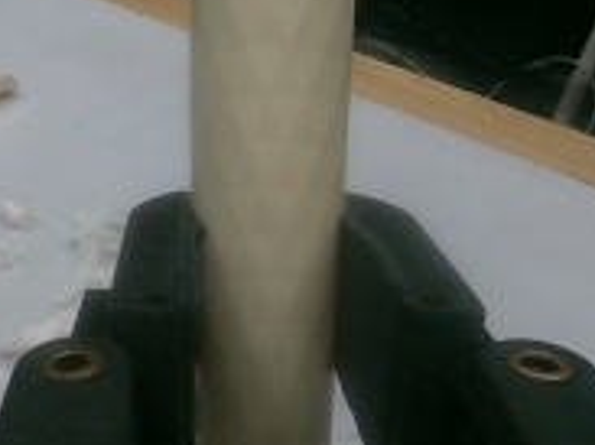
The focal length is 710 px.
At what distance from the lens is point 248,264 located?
93 mm

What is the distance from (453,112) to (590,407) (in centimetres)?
46.6

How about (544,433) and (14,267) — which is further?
(14,267)

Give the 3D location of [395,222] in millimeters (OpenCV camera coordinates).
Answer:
(13, 0, 97)

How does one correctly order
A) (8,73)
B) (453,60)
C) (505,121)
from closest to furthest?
(8,73), (505,121), (453,60)

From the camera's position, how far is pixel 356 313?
0.091 m

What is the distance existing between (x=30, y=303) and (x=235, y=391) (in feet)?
0.776

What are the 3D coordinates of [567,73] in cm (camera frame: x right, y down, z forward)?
(60.8, -34.1, 170.4)

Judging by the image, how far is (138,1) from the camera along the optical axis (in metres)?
0.585

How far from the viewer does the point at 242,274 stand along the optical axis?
0.093 m

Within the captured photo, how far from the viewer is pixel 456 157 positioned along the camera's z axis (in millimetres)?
447

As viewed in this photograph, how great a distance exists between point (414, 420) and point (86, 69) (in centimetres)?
44.1

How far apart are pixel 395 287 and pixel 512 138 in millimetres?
443

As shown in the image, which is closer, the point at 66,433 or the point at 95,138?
the point at 66,433

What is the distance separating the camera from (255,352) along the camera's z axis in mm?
95

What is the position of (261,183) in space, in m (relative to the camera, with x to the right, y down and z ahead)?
(-0.005, -0.005, 0.091)

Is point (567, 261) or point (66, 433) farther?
point (567, 261)

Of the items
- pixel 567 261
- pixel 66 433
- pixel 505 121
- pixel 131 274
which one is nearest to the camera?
pixel 66 433

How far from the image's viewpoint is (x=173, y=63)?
1.619 feet

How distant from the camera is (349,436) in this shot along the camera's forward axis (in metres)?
0.281

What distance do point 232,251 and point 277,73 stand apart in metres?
0.024

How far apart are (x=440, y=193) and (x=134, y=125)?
0.609 feet

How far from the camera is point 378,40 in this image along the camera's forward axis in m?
2.014
